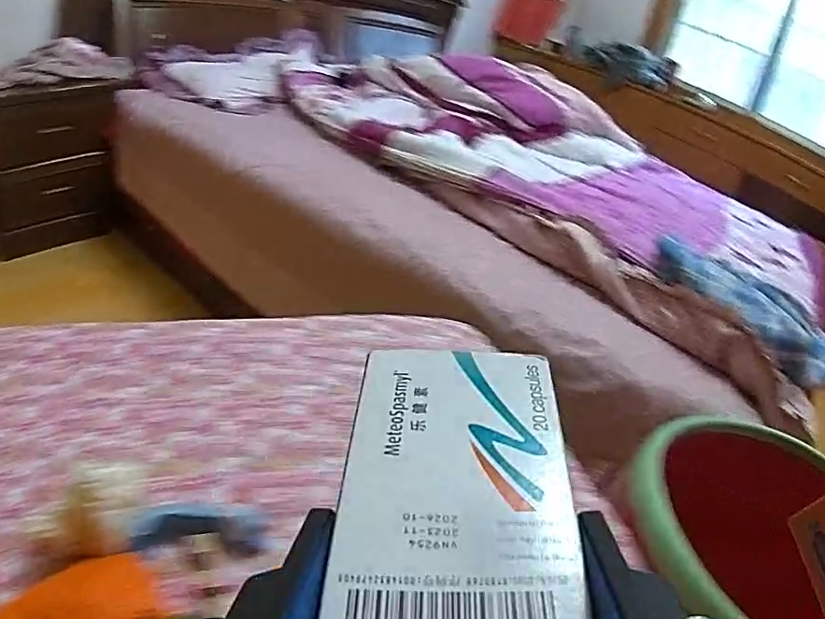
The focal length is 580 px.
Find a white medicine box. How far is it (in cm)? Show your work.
Location: (460, 509)
Opposite edges: (334, 524), (577, 524)
Size in pixels = 577 - 334 = 243 px
Actual size ≈ 4.5 cm
Depth = focal length · actual size / size in pixels = 580 · 4.5 / 243 = 10.7 cm
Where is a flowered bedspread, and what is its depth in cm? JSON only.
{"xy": [3, 412], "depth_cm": 27.7}
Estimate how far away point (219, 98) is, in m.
1.479
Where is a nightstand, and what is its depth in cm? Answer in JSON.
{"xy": [47, 171], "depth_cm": 128.8}
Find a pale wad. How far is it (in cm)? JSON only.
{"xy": [105, 498], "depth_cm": 20.6}
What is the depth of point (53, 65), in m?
1.185
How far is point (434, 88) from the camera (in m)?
1.636
